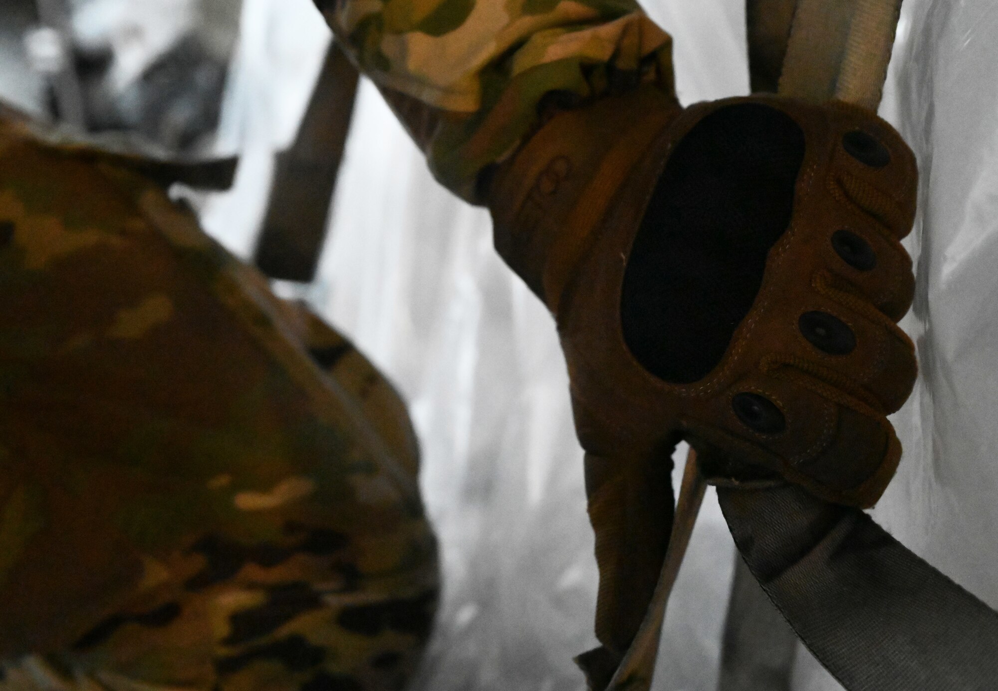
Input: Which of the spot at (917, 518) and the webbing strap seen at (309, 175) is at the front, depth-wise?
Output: The spot at (917, 518).
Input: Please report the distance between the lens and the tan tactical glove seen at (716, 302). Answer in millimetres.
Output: 376 millimetres.
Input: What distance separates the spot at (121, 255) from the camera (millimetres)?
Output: 448 millimetres.
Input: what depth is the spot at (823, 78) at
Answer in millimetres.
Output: 428 millimetres.
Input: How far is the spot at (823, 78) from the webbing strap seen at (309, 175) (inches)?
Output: 13.5 inches.
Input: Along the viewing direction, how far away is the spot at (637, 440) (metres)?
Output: 0.417 metres.
